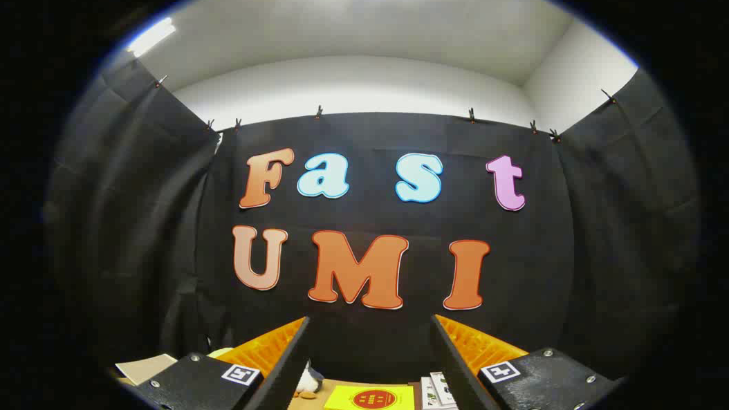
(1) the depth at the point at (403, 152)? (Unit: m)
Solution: 1.046m.
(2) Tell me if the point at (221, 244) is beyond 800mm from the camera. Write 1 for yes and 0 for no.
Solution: 1
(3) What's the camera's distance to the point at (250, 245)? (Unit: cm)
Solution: 100.6cm.
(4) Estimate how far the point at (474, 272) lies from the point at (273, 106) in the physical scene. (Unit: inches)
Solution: 74.7in.
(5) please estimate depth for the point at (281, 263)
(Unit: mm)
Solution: 942mm.
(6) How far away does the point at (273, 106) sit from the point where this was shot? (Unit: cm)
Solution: 160.4cm.
